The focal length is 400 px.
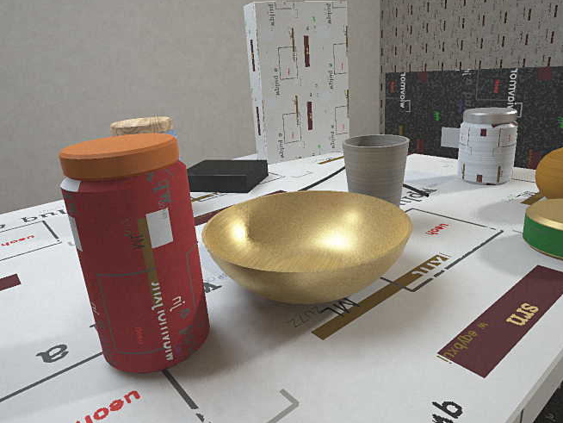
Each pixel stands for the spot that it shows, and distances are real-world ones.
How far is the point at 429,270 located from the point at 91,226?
28.4 cm

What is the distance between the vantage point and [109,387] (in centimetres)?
26.1

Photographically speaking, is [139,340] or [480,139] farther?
[480,139]

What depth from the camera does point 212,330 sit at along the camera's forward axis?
31.0 cm

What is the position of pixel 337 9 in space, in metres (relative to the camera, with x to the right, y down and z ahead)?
(0.108, -0.388, 0.768)

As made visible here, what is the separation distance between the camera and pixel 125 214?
0.745ft

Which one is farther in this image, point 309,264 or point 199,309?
point 309,264

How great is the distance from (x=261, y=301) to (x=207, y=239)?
2.73 inches

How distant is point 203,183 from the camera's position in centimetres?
64.4

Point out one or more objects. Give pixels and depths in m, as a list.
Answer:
- box (226,176): 0.627 m
- jar (137,248): 0.235 m
- cup (376,165): 0.415 m

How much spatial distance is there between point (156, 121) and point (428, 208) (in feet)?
1.17

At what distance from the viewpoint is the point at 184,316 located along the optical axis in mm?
265

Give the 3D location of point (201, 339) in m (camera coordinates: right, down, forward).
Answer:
(-0.056, 0.089, 0.284)

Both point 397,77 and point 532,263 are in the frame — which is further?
point 397,77

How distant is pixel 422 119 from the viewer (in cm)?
109.7

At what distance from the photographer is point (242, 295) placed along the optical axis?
13.88 inches

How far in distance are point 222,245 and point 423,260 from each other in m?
0.19

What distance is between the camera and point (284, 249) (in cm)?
41.5
